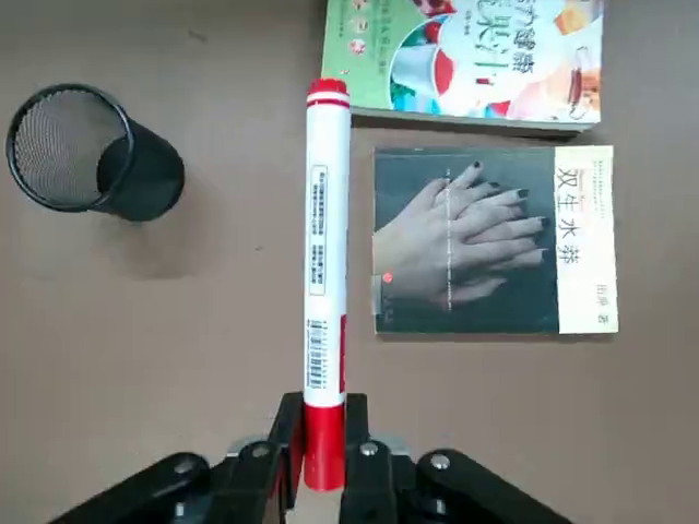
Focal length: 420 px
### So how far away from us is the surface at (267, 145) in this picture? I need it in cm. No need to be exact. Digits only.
39

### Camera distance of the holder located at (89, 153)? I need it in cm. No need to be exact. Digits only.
36

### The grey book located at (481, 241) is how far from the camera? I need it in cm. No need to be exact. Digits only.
37

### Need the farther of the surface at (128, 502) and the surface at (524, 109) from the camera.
surface at (524, 109)

